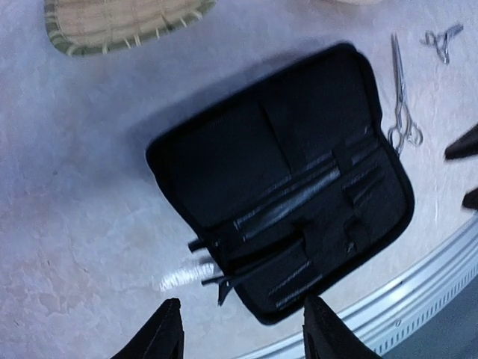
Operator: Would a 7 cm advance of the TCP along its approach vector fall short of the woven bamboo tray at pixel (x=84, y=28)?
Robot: Yes
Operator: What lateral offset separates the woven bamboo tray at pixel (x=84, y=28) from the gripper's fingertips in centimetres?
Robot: left by 14.5
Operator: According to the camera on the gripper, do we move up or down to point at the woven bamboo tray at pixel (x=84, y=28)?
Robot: up
